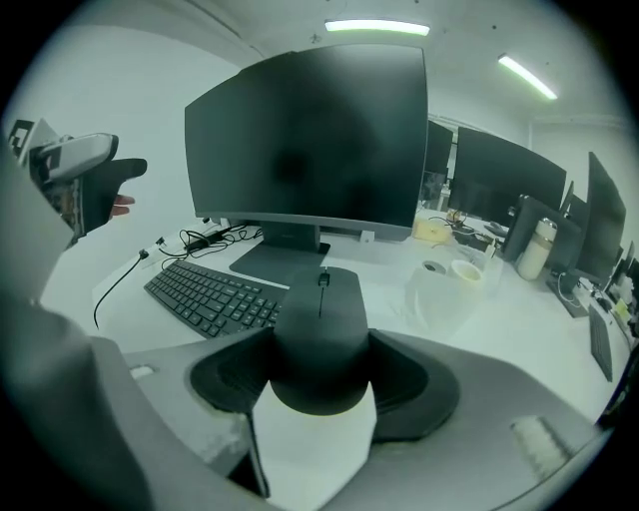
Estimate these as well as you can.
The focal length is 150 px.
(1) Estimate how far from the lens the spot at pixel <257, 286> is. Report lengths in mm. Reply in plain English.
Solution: The image puts the spot at pixel <257, 286> at a depth of 267 mm.
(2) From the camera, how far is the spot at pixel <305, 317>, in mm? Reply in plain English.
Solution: The depth of the spot at pixel <305, 317> is 90 mm.
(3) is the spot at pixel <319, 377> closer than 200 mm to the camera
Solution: Yes
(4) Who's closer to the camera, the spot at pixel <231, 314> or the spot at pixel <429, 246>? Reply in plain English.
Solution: From the camera's viewpoint, the closer of the spot at pixel <231, 314> and the spot at pixel <429, 246> is the spot at pixel <231, 314>.
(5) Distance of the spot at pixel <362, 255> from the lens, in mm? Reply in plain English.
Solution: The image puts the spot at pixel <362, 255> at a depth of 386 mm.
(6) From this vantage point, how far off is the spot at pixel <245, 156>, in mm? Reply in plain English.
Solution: From where the picture was taken, the spot at pixel <245, 156> is about 242 mm away.
